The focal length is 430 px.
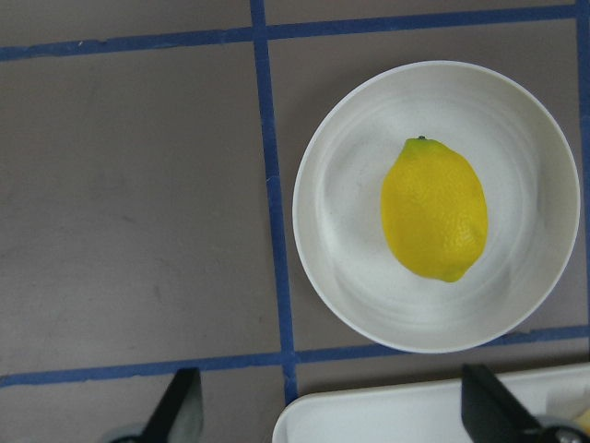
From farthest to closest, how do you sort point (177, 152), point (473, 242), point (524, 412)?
1. point (177, 152)
2. point (473, 242)
3. point (524, 412)

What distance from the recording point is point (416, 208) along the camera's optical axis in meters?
0.255

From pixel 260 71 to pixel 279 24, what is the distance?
1.39 inches

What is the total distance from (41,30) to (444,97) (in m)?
0.288

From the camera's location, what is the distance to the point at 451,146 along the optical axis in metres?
0.311

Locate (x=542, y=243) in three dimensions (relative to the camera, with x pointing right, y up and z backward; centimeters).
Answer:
(18.0, -1.5, -31.2)

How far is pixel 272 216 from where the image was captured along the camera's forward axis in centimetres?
31.8

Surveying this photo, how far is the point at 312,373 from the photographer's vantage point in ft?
1.084

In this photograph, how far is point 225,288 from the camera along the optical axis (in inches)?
12.68

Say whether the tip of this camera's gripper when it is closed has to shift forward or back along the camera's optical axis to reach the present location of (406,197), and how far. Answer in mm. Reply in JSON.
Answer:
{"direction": "forward", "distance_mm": 99}

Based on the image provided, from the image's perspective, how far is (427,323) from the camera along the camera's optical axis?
0.320 metres

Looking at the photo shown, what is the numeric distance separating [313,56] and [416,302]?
0.195 m

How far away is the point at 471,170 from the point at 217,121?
6.93 inches

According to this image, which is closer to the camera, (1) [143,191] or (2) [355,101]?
(2) [355,101]

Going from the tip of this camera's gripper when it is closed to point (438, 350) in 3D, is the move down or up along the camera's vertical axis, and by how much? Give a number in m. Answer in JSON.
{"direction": "down", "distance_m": 0.034}

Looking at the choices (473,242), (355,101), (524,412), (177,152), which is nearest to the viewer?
(524,412)

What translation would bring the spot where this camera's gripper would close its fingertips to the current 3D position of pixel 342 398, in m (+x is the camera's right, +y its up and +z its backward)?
(0.023, -0.077, -0.169)

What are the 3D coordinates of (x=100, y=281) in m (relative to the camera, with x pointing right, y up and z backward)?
(-0.146, -0.044, -0.319)

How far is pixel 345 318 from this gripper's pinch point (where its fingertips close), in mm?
138

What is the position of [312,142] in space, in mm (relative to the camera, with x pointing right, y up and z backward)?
(11, 53, -284)

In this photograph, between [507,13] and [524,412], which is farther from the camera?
[507,13]

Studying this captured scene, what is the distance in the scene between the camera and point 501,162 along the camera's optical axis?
31.2cm

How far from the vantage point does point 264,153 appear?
1.026 ft

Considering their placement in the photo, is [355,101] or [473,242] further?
[355,101]

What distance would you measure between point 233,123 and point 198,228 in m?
0.081

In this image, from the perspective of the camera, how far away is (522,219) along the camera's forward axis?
31.7cm

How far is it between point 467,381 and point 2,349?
33.5 centimetres
